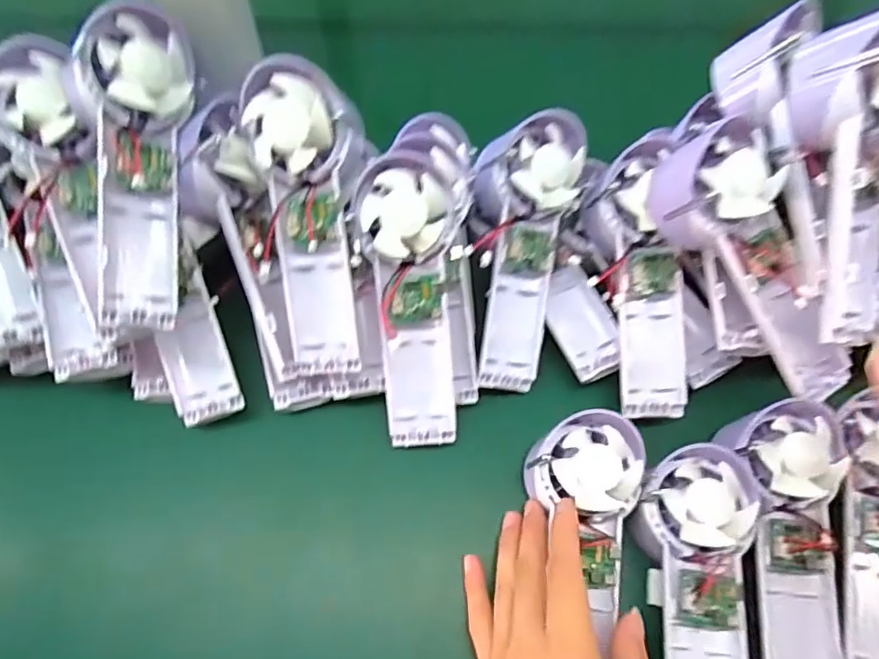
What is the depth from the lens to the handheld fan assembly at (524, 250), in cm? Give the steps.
Opposite edges: (540, 111), (500, 391)
Physical size across the view ≈ 19.3 cm
Apparent size = √((540 - 500)² + (391 - 111)²) = 283 px
Focal length ≈ 570 px
Depth = focal length × physical size / apparent size = 570 × 19.3 / 283 = 38.9 cm
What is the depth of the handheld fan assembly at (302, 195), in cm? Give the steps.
Opposite edges: (286, 53), (357, 372)
Physical size across the view ≈ 19.5 cm
Apparent size = √((357 - 286)² + (372 - 53)²) = 327 px
Depth = focal length × physical size / apparent size = 570 × 19.5 / 327 = 34.0 cm
